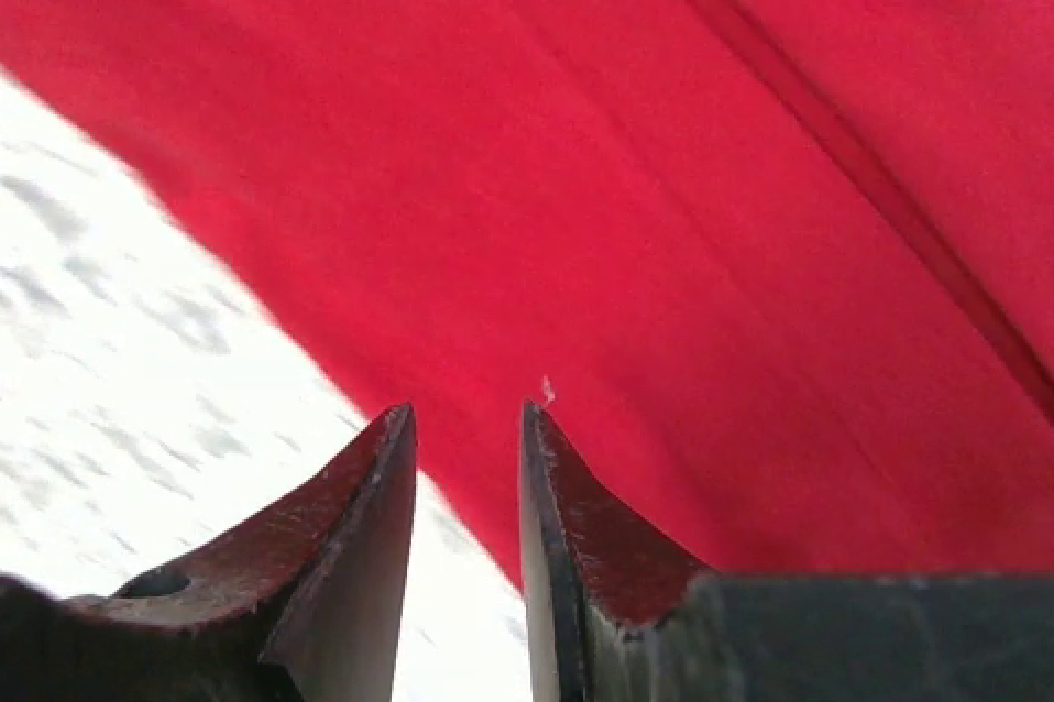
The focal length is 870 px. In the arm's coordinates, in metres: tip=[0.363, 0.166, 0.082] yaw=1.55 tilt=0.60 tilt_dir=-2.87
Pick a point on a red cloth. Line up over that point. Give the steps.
Red cloth: pixel (749, 122)
Spot straight below the gripper: (529, 318)
Offset right in the image ≈ 0.047 m
Offset up in the image ≈ 0.047 m
Image right, in the arm's axes = (cos(yaw), sin(yaw)) = (cos(1.55), sin(1.55)) = (0.021, 1.000)
Image up, in the arm's axes = (-sin(yaw), cos(yaw)) = (-1.000, 0.021)
Move = offset right * image right + offset up * image up = 0.047 * (0.021, 1.000) + 0.047 * (-1.000, 0.021) = (-0.046, 0.048) m
Goal = tip + move = (0.363, 0.166) + (-0.046, 0.048) = (0.317, 0.214) m
Distance to move = sqrt((-0.046)^2 + 0.048^2) = 0.066 m
Lined up before the move (within 0.02 m)? 0.066 >= 0.02, so no
